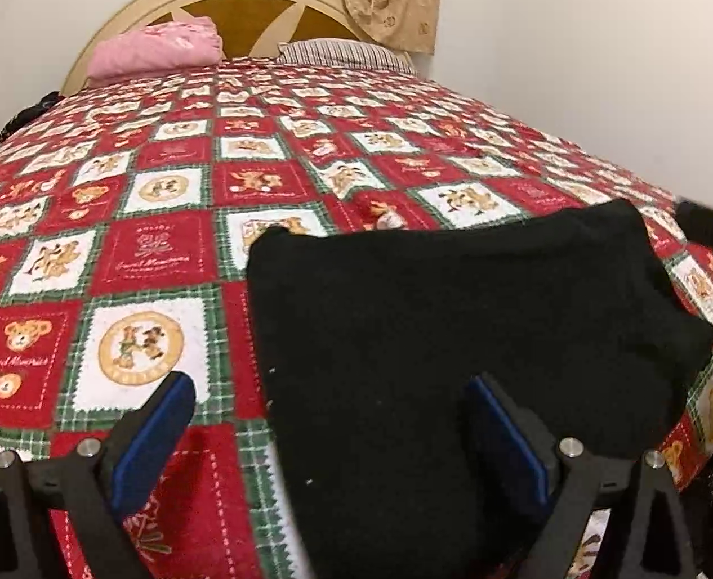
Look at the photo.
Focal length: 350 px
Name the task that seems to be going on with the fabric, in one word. Folding
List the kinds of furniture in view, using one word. Bed
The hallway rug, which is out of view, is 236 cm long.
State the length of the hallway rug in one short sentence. The hallway rug is 236 cm long.
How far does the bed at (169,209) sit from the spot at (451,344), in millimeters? 245 mm.
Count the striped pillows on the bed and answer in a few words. One striped pillow
